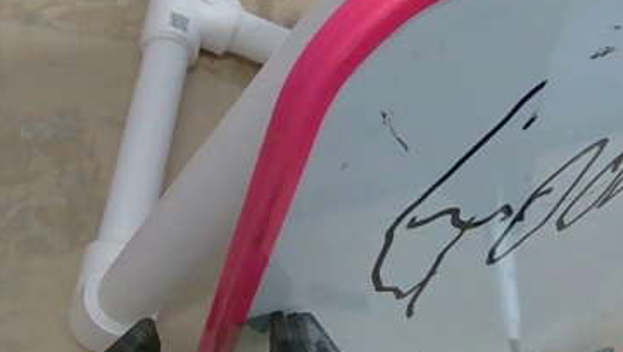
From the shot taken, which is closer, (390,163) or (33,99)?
(390,163)

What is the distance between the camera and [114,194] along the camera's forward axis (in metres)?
0.36

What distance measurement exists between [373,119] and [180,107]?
318 mm

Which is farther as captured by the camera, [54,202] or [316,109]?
[54,202]

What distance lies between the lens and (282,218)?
0.402 feet

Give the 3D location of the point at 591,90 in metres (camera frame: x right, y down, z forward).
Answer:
(0.054, -0.016, 0.148)

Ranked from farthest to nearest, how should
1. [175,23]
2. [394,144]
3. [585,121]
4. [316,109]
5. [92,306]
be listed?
[175,23] > [92,306] > [585,121] > [394,144] > [316,109]

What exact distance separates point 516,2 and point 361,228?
0.165 feet

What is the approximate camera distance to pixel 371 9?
9.8 centimetres

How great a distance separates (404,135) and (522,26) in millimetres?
25

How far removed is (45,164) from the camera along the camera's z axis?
371 millimetres

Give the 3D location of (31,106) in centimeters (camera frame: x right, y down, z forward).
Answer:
(-14.7, -3.7, 38.2)

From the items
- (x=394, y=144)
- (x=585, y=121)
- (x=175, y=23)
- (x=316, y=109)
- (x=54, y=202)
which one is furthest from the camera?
(x=175, y=23)

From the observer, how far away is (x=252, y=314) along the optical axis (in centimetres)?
14.2

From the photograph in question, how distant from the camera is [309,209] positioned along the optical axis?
0.13m

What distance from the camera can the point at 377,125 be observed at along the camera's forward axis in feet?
0.39

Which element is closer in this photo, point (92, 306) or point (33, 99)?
point (92, 306)

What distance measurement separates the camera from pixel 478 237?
0.578ft

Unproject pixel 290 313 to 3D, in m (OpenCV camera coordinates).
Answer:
(-0.004, 0.027, 0.145)

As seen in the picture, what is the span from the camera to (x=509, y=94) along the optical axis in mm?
133

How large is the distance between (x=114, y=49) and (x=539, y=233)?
0.968 feet

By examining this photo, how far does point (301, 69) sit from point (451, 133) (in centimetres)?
4.1

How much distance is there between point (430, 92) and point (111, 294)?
220 millimetres
